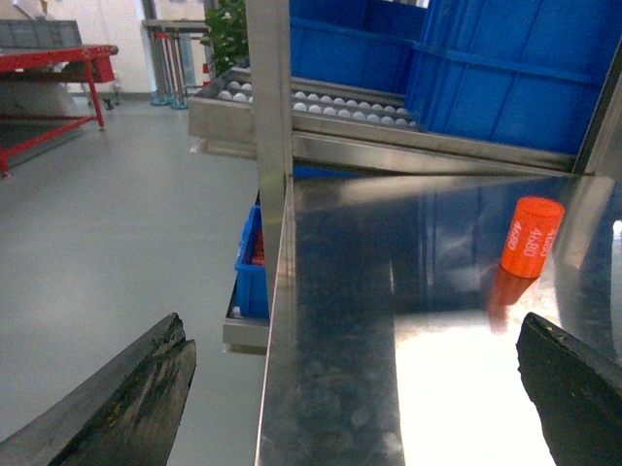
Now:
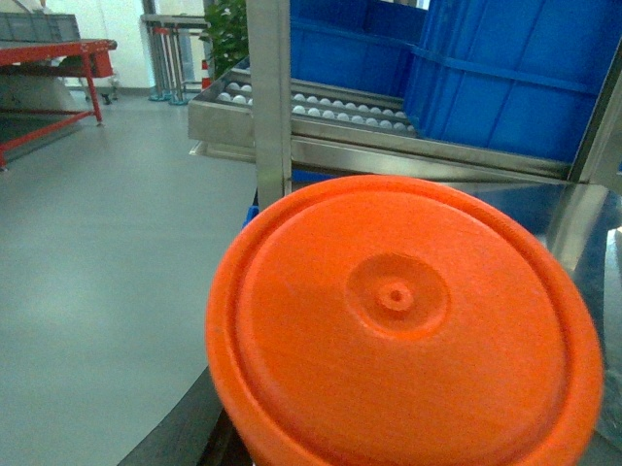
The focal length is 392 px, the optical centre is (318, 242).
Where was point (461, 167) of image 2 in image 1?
[464, 161]
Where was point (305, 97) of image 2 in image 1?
[306, 95]
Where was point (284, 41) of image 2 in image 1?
[283, 35]
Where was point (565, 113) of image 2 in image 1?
[569, 104]
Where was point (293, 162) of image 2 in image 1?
[295, 158]
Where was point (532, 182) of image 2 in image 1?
[536, 174]
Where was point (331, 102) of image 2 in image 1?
[332, 99]
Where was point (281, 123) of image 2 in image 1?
[282, 119]
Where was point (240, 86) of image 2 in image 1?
[241, 85]
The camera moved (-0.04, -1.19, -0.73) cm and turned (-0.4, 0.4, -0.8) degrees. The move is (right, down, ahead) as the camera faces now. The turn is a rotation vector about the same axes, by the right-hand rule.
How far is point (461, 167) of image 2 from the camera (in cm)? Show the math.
Same point in image 1: (464, 161)
Lens distortion: small
Corrected for the turn = (464, 161) rotated by (0.4, -0.4, 0.8) degrees = (462, 160)
Parallax in y = 160 - 167 = -7 px, too small to triangulate
Estimated depth ≈ 74.8 cm
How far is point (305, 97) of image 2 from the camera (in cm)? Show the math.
Same point in image 1: (306, 95)
Lens distortion: small
Corrected for the turn = (306, 95) rotated by (0.4, -0.4, 0.8) degrees = (305, 92)
Parallax in y = 92 - 97 = -5 px, too small to triangulate
Estimated depth ≈ 111.9 cm
